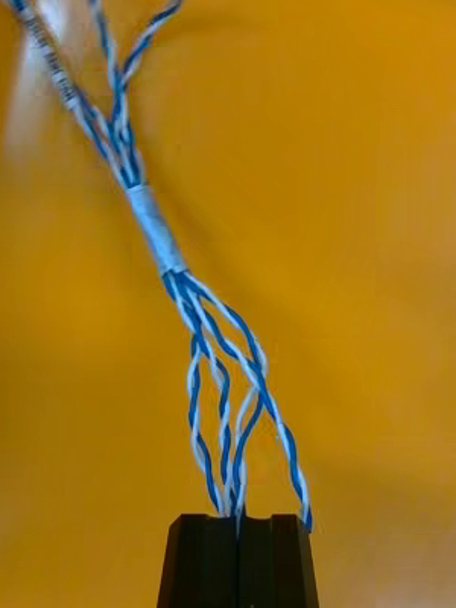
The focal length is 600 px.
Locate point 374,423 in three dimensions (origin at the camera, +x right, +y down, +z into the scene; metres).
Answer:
(0.038, 0.030, 0.158)

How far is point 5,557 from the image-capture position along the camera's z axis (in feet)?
0.562

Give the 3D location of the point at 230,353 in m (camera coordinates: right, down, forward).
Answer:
(0.001, 0.012, 0.155)

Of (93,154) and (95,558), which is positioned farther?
(95,558)

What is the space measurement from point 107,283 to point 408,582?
113 millimetres

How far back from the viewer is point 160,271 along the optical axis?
0.151m

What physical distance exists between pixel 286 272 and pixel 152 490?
68mm

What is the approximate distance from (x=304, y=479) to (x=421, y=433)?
1.29 inches

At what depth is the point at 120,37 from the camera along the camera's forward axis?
138 mm

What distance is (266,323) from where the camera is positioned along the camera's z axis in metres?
0.153

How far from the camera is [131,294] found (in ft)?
0.502

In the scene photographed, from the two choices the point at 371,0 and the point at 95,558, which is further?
the point at 95,558

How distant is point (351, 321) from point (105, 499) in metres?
0.081

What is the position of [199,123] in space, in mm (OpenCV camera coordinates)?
(-7, -44, 142)

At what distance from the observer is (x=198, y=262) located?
15.0cm

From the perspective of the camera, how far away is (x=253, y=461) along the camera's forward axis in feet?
0.535

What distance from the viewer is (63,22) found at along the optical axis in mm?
138

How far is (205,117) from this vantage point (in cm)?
14.2

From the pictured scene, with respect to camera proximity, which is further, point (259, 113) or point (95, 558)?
point (95, 558)

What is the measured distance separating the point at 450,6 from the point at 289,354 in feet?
0.304
